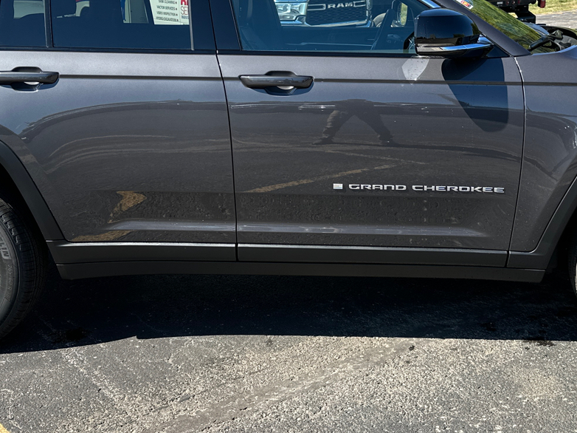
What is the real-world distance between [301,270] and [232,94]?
832mm

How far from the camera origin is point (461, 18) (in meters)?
3.23

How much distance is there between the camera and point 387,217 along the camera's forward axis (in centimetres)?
354

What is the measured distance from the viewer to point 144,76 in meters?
3.50

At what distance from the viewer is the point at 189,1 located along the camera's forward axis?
355 cm

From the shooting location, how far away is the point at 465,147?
3405 millimetres

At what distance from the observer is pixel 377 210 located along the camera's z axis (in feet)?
11.6

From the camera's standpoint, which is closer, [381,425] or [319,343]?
[381,425]

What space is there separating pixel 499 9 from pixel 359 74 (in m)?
1.00

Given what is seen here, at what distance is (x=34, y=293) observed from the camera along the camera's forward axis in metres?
3.84

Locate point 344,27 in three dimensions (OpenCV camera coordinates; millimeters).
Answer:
(237, -791, 3555)

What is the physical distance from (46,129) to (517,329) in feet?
7.48

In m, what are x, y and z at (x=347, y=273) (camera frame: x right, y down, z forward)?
(0.25, 0.24, 3.73)

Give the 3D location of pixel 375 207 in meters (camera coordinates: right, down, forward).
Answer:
(0.36, -0.04, 3.53)

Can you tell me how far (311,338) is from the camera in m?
3.96

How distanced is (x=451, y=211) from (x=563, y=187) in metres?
0.45

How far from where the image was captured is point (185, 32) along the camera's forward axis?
3.53 m

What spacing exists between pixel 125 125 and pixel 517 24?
181 centimetres

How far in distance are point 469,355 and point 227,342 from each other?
1.07 m

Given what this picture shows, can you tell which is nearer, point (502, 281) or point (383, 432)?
point (383, 432)
